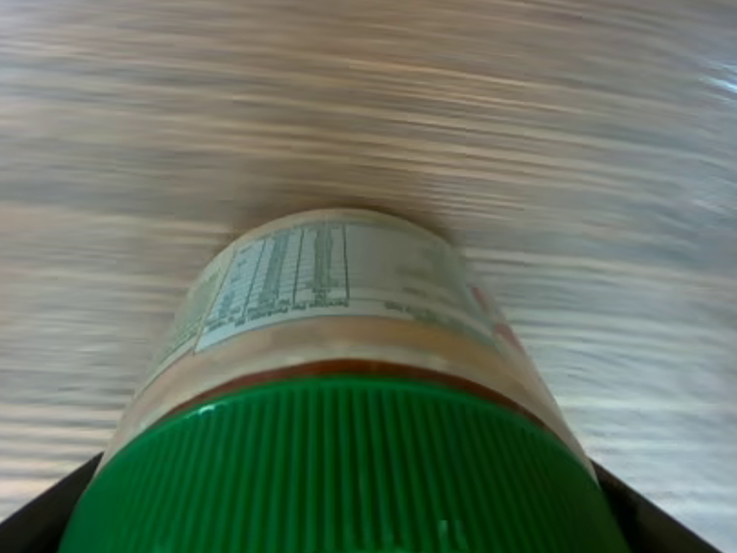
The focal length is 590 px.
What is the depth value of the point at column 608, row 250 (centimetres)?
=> Looks like 12.5 cm.
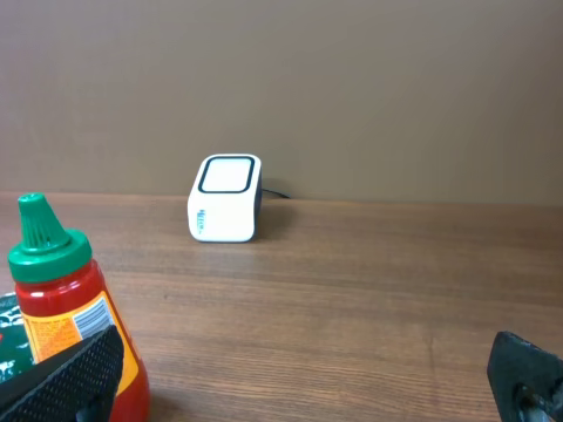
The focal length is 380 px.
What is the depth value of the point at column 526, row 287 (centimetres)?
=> Looks like 40.0 cm.
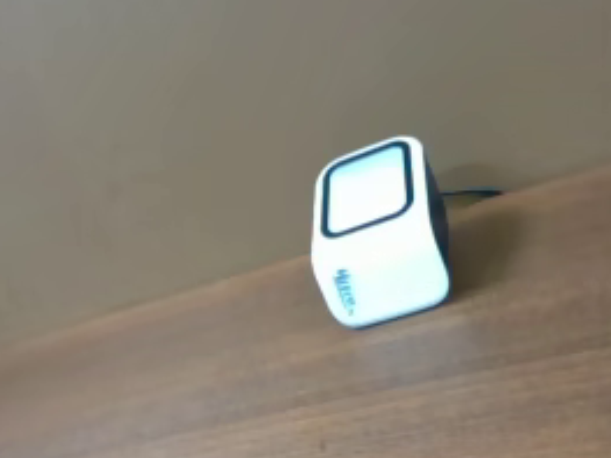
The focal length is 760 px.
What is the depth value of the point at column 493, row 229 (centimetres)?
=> Looks like 57.5 cm.
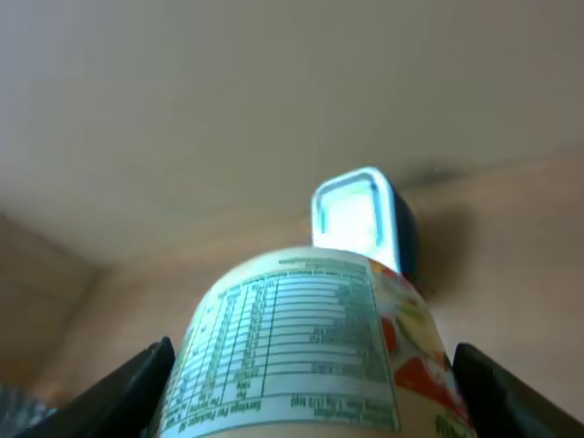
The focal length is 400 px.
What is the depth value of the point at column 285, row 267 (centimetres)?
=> Looks like 8.7 cm.
